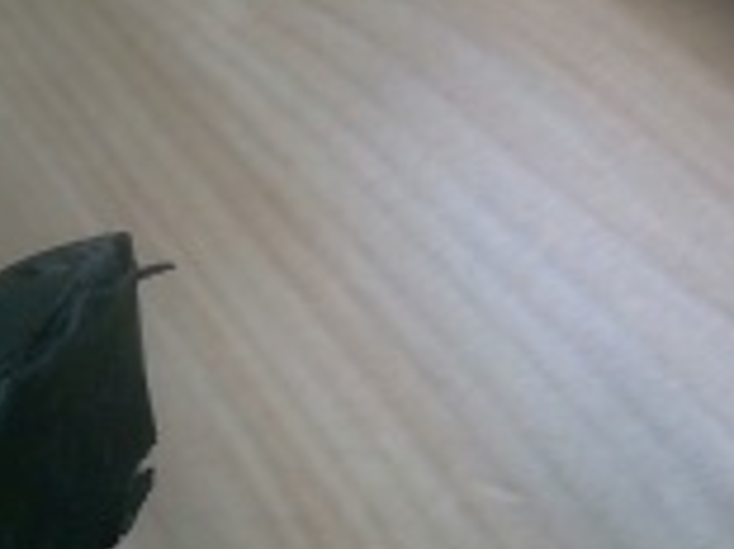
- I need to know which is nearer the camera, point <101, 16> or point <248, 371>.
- Point <248, 371>
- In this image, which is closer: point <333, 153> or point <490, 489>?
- Point <490, 489>
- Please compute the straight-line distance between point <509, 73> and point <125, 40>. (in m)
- 0.079 metres
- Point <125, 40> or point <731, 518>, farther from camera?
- Point <125, 40>
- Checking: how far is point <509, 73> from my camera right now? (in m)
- 0.187 metres
